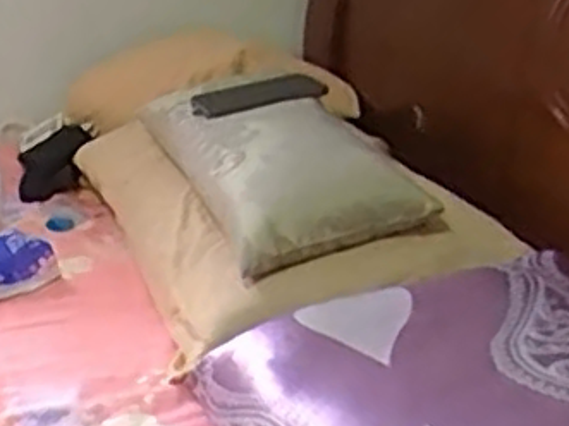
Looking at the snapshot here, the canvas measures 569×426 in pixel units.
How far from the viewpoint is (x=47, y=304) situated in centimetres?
115.1

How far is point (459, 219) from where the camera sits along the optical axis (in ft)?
3.563

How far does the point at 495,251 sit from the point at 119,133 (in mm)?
565

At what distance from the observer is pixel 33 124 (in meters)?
1.580

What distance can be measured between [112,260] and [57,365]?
0.240 meters

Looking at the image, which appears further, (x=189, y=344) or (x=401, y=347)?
(x=189, y=344)

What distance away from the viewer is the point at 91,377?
3.309ft

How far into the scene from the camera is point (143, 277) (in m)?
1.180

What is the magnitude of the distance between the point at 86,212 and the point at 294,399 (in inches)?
26.33

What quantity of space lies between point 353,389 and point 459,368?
0.080 meters

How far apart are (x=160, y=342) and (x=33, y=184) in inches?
18.74

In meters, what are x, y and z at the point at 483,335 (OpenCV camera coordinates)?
(0.157, 0.097, 0.816)

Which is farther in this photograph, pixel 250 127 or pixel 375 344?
pixel 250 127

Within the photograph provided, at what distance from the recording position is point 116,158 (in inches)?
53.82

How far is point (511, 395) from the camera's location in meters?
0.715

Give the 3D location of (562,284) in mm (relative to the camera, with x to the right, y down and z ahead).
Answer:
(246, 64, 924)

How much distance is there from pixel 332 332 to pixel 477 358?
139mm

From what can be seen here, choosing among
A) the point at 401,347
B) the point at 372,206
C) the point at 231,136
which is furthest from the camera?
the point at 231,136

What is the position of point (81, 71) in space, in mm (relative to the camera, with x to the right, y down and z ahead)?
(-320, -224, 1606)

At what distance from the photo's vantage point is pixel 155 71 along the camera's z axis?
5.089 feet

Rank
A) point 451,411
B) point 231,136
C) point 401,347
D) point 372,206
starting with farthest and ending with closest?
point 231,136 → point 372,206 → point 401,347 → point 451,411

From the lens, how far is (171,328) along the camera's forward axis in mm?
1052

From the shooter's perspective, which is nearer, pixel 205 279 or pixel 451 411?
pixel 451 411
